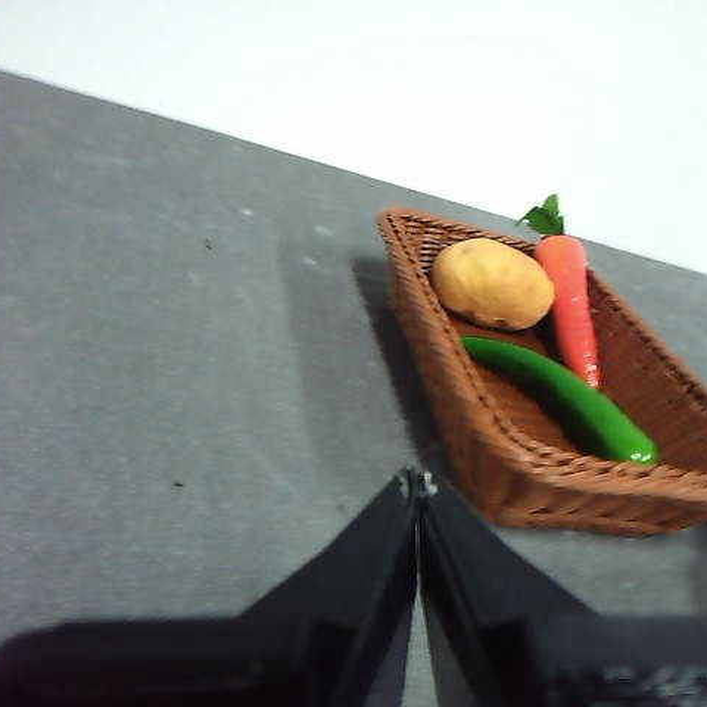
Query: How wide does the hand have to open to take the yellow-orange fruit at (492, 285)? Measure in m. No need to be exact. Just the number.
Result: 0.06
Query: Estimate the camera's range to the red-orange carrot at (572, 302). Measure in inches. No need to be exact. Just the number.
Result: 20
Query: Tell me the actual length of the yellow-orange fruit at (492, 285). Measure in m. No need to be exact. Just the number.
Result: 0.09
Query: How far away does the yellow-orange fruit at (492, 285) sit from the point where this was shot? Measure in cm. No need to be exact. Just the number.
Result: 47
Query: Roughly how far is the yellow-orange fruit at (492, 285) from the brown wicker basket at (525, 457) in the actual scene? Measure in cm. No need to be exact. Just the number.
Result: 21
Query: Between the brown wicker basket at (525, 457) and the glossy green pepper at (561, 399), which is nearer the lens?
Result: brown wicker basket
